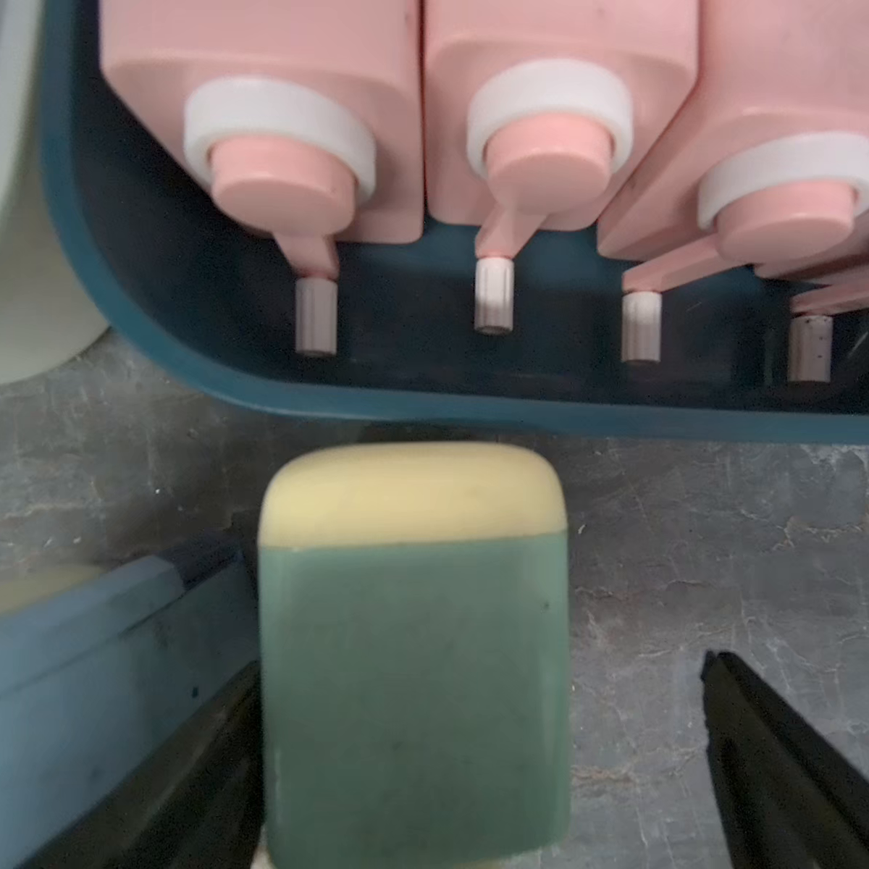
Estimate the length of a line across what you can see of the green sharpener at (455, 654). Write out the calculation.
Physical span ≈ 5.0 cm
Opposite edges: (261, 657), (569, 653)
Span in the image = sqrt((569 - 261)^2 + (657 - 653)^2) = 308 px
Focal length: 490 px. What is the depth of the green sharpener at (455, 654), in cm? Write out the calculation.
Depth = focal length * physical span / span in the image = 490 * 5.0 / 308 = 8.0 cm
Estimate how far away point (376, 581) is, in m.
0.078
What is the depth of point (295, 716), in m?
0.076
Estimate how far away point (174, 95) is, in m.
0.085
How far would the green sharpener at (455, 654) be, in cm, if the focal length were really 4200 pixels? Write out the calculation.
Depth = focal length * physical span / span in the image = 4200 * 5.0 / 308 = 68.2 cm
